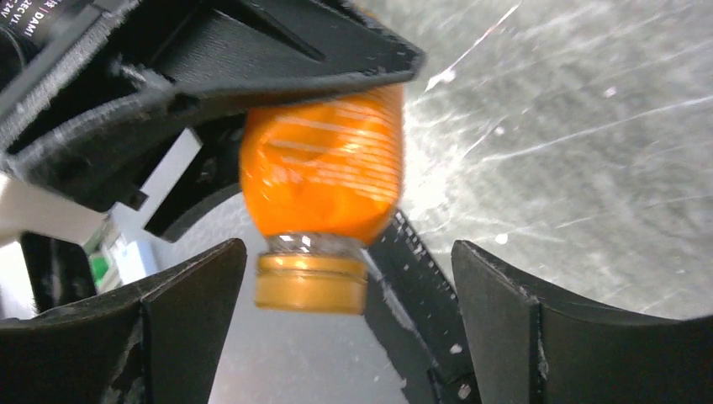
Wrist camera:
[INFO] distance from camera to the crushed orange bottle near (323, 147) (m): 0.122
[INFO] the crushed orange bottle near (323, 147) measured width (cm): 5.3
